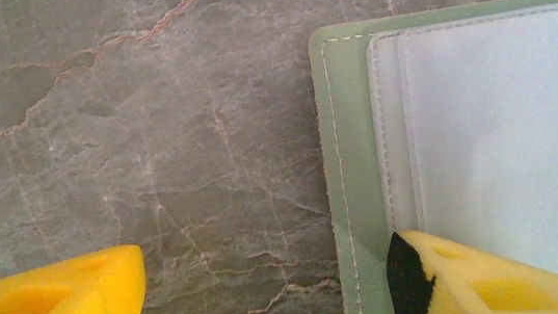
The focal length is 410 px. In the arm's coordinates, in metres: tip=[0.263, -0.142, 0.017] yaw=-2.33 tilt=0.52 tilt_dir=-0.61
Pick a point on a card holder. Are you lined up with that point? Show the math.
Card holder: at (343, 164)
Going straight down, the gripper lands at: (268, 243)
Gap right in the picture ≈ 0.019 m
Gap up in the picture ≈ 0.019 m
Picture right, in the arm's axes = (cos(yaw), sin(yaw)) = (cos(-2.33), sin(-2.33)) = (-0.688, -0.725)
Picture up, in the arm's axes = (-sin(yaw), cos(yaw)) = (0.725, -0.688)
Move = gap right × picture right + gap up × picture up = 0.019 × (-0.688, -0.725) + 0.019 × (0.725, -0.688) = (0.001, -0.027) m
New position = tip + move = (0.263, -0.142) + (0.001, -0.027) = (0.264, -0.169) m
Length of the move = √(0.001² + (-0.027)²) = 0.027 m
Lined up (within 0.02 m)? 0.027 ≥ 0.02, so no
